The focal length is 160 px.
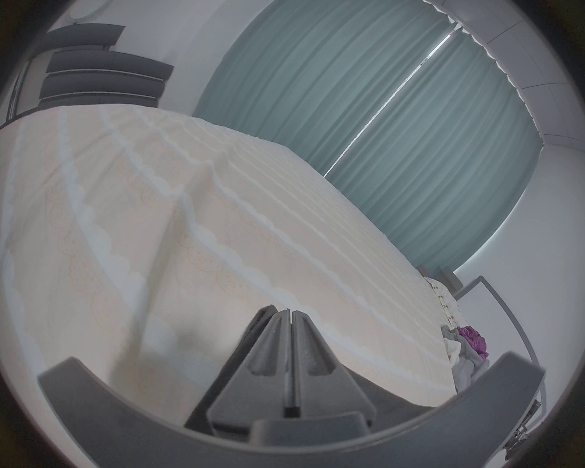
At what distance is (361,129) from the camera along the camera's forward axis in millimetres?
1042

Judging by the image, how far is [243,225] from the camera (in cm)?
16.0

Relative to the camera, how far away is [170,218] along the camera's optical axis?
0.351 ft

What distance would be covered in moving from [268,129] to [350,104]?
731mm

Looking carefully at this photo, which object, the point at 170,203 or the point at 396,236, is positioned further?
the point at 396,236

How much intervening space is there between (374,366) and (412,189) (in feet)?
4.62

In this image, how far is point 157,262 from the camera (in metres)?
0.08

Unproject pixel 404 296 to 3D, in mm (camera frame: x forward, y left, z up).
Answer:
(353, -304, -169)

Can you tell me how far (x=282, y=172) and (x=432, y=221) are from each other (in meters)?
1.45

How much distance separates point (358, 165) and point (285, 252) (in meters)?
1.25

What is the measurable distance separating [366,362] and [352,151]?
4.387 feet

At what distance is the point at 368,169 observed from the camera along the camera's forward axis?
1.14 m

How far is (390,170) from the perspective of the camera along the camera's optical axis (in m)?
1.09

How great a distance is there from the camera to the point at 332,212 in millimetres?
445

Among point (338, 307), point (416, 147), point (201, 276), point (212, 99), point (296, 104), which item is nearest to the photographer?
point (201, 276)

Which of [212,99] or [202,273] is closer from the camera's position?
[202,273]

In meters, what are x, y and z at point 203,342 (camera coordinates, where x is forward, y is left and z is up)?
(0.069, 0.048, -0.059)

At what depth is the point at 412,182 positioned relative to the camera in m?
1.06

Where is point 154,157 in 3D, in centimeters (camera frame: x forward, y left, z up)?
(13.9, 16.5, 9.2)

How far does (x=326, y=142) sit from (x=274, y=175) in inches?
41.67

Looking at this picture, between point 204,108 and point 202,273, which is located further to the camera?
point 204,108

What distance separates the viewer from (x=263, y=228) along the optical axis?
0.586 ft

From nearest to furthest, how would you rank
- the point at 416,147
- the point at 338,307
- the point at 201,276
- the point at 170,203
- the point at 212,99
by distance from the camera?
the point at 201,276, the point at 170,203, the point at 338,307, the point at 416,147, the point at 212,99
